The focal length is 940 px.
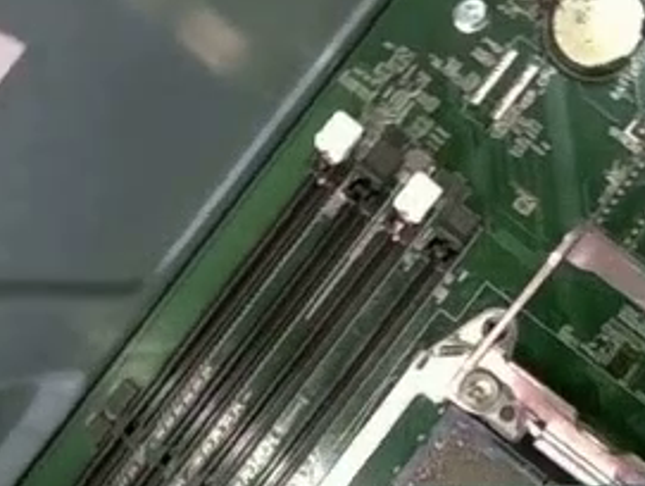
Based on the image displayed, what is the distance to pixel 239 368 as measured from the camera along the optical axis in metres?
0.210

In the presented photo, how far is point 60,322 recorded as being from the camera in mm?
182

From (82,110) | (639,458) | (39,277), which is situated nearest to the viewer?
(82,110)

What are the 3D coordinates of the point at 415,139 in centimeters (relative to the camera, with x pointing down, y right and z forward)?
(-2.3, 2.1, 20.8)

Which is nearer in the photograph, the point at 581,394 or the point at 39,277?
the point at 39,277

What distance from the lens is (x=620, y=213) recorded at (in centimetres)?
19.9

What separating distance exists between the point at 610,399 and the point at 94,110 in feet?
0.402

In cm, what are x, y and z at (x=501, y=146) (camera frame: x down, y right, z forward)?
(-2.1, 3.9, 20.5)

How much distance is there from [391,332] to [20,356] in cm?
7.3

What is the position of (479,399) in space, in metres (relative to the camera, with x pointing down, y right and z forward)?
(0.033, 0.033, 0.196)

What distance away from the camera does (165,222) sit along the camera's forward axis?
0.639 feet

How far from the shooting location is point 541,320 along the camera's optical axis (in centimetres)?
20.1

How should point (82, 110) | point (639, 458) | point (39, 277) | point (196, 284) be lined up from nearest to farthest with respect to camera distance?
point (82, 110) → point (39, 277) → point (639, 458) → point (196, 284)

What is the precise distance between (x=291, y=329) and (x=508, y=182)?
57mm

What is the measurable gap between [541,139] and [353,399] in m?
0.070

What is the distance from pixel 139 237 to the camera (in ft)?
0.613

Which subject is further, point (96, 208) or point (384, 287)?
point (384, 287)

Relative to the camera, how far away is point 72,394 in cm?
21.6

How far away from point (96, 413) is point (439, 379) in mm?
77

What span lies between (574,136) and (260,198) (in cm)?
7.1

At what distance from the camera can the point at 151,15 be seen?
134 mm

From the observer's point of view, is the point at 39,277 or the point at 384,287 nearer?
the point at 39,277

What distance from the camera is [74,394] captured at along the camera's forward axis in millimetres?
217
